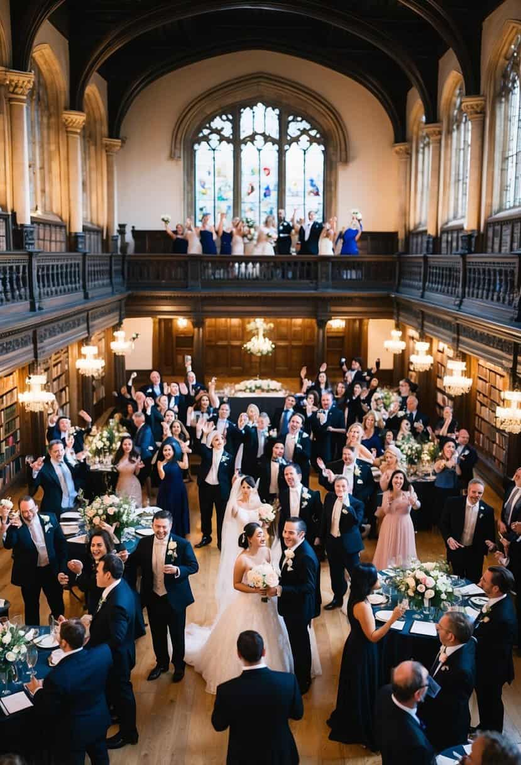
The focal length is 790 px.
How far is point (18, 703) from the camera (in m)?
5.949
